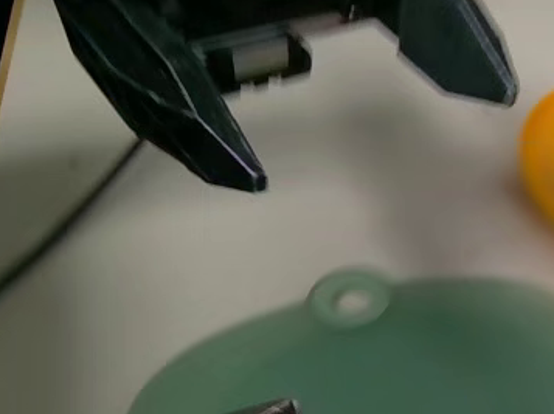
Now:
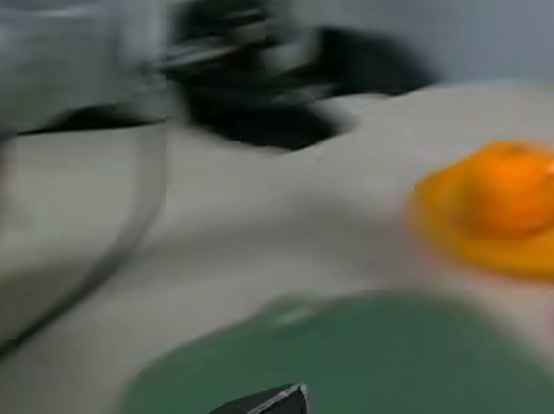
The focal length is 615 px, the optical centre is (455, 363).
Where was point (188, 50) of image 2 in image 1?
out of view
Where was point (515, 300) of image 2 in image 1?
out of view
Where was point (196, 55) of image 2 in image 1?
out of view
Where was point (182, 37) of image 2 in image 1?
out of view
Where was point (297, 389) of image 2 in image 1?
on the gripper
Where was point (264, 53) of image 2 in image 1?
out of view
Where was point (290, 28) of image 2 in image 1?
out of view
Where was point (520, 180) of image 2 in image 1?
out of view
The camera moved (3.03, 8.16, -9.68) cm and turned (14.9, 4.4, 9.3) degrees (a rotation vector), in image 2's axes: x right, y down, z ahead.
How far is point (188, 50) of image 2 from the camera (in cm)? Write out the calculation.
Match in image 1: out of view, so can't triangulate
Estimated depth ~ 25.2 cm
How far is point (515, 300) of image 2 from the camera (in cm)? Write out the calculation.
Match in image 1: out of view, so can't triangulate
Estimated depth ~ 38.1 cm
